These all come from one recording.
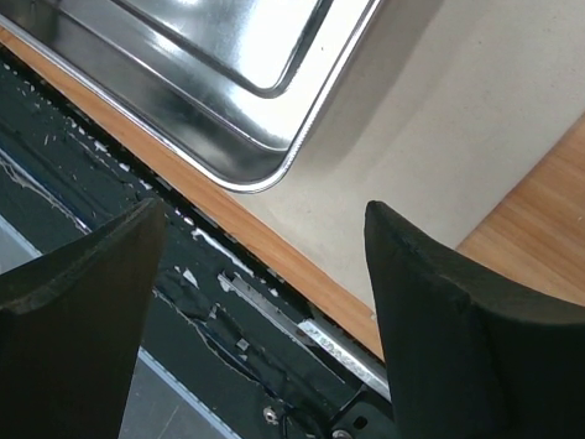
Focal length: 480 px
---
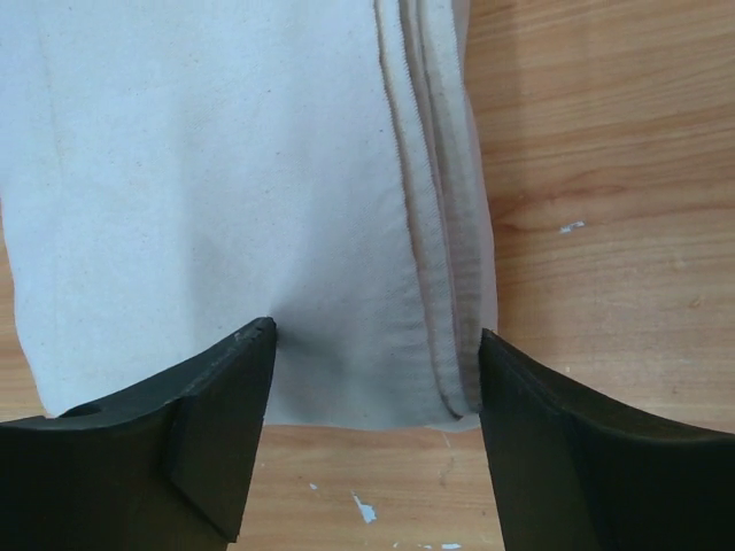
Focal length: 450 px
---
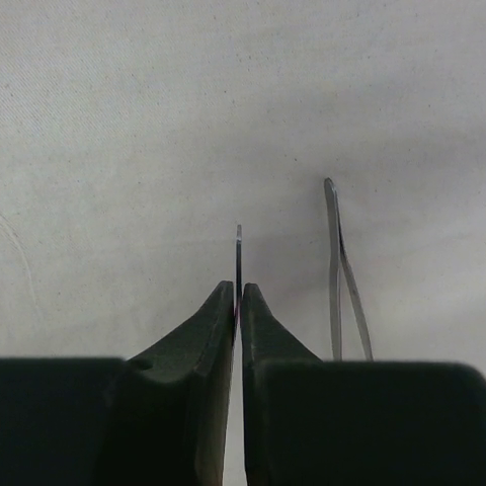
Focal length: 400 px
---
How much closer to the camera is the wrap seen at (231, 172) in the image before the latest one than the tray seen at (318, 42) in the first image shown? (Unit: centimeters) 9 cm.
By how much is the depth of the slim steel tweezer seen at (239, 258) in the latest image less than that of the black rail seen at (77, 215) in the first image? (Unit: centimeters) 19 cm.
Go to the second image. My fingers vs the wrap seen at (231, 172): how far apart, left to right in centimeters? Left: 5 cm.
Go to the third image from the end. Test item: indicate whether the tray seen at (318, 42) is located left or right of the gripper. Right.
